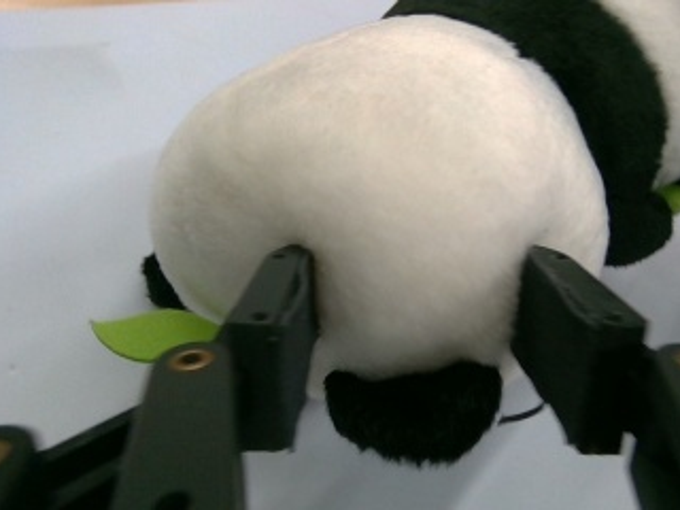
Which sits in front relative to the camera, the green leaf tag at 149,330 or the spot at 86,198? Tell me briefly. Closer: the green leaf tag at 149,330
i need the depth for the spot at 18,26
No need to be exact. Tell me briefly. Looks like 246 mm.
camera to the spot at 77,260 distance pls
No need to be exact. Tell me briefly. Around 178 mm.
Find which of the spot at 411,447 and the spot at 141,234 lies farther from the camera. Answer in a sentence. The spot at 141,234 is farther.
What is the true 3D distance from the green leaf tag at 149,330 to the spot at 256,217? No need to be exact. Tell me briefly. Close to 91 mm.
